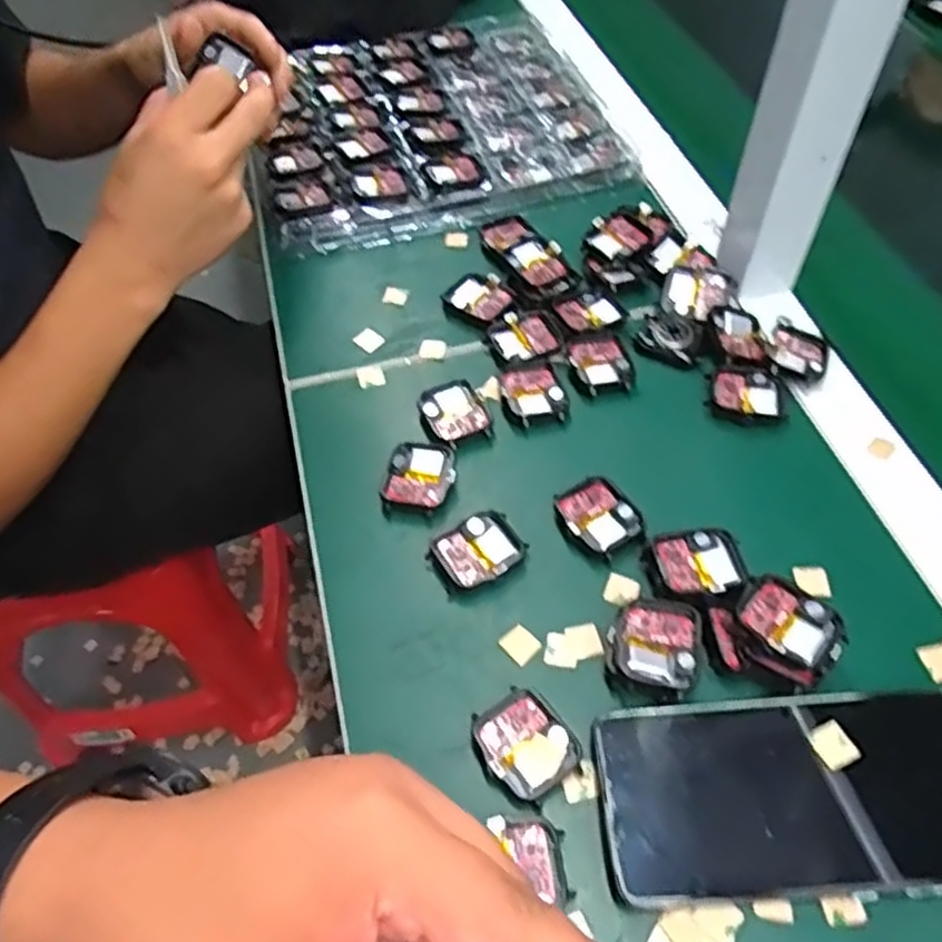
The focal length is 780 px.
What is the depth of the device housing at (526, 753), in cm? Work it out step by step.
Edge pixels: (493, 705), (559, 784)
Physical size ≈ 4.6 cm
Size in pixels = √((559 − 493)² + (784 − 705)²) = 103 px
Distance from the camera = focal length × physical size / size in pixels = 780 × 4.6 / 103 = 34.8 cm
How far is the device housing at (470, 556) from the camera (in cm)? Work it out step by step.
Edge pixels: (439, 576), (513, 529)
Physical size ≈ 4.6 cm
Size in pixels = √((513 − 439)² + (576 − 529)²) = 88 px
Distance from the camera = focal length × physical size / size in pixels = 780 × 4.6 / 88 = 40.8 cm
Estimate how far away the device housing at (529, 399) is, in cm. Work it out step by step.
Edge pixels: (500, 399), (567, 399)
Physical size ≈ 4.1 cm
Size in pixels = 567 − 500 = 67 px
Distance from the camera = focal length × physical size / size in pixels = 780 × 4.1 / 67 = 47.7 cm
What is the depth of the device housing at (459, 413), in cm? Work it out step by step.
Edge pixels: (421, 424), (487, 408)
Physical size ≈ 4.0 cm
Size in pixels = √((487 − 421)² + (424 − 408)²) = 68 px
Distance from the camera = focal length × physical size / size in pixels = 780 × 4.0 / 68 = 45.9 cm
